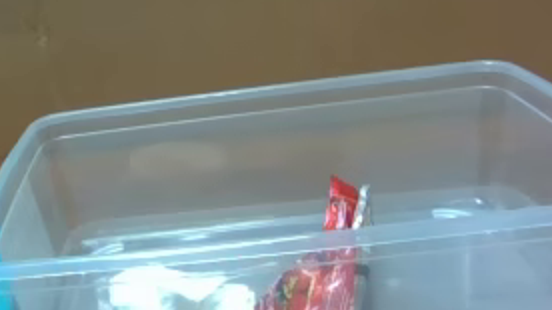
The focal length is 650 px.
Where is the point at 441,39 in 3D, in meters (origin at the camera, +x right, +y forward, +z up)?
(0.140, 0.615, 0.102)

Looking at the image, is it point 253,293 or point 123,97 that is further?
point 123,97

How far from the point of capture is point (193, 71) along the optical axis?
601mm

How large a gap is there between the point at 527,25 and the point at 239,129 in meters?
0.31

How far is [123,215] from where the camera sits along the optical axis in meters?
0.47

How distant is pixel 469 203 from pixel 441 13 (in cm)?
19.7

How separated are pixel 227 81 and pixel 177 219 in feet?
0.59

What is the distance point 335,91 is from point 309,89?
17 mm

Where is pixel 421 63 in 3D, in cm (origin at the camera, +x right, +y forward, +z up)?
(12.5, 62.2, 8.2)

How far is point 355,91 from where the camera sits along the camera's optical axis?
17.68 inches

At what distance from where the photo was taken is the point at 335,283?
0.30m

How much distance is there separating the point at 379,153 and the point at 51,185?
22.6 centimetres

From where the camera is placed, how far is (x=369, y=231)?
281 millimetres

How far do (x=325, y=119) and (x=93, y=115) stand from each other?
0.16 meters

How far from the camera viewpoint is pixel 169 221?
1.555 ft

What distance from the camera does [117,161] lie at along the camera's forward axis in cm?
44.0

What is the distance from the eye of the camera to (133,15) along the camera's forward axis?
22.50 inches

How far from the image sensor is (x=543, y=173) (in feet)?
1.38

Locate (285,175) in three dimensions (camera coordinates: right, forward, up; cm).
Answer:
(0.4, 47.1, -1.4)

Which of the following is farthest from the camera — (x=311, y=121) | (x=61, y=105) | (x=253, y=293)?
(x=61, y=105)

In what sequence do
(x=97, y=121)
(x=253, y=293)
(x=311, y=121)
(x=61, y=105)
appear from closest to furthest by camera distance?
(x=253, y=293), (x=97, y=121), (x=311, y=121), (x=61, y=105)

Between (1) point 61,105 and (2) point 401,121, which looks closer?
(2) point 401,121
